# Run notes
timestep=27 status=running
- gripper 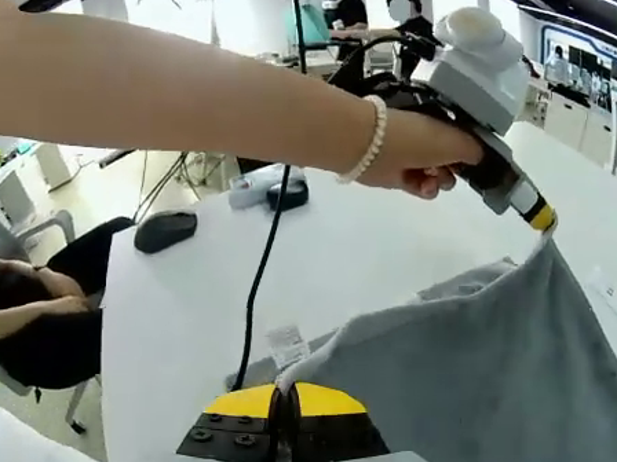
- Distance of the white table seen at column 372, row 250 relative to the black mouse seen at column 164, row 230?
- 10.7 inches.
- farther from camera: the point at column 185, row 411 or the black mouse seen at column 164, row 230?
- The black mouse seen at column 164, row 230.
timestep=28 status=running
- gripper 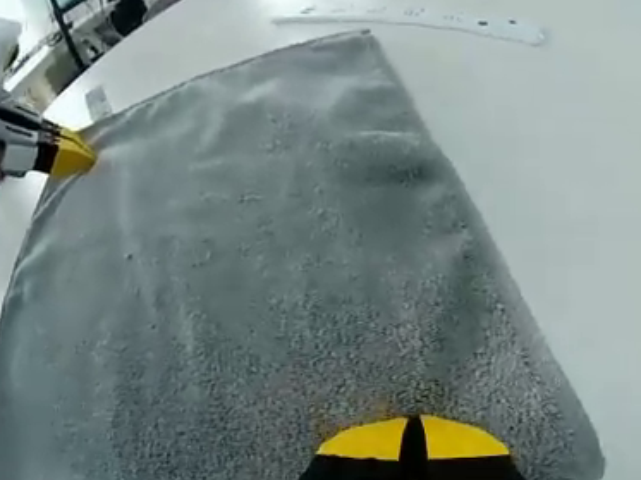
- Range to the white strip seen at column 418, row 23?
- 11.4 inches.
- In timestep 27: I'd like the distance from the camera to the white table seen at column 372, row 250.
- 13.0 inches.
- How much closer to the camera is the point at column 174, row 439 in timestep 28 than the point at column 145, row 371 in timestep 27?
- 3.6 inches.
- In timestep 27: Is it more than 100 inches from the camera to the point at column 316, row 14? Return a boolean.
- False
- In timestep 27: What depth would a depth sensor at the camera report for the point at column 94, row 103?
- 3.6 inches.
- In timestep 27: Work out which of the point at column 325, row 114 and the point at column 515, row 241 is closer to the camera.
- The point at column 325, row 114.
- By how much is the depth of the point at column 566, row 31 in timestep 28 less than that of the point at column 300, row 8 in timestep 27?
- 42.7 inches.
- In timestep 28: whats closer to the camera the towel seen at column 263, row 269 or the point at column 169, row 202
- The towel seen at column 263, row 269.
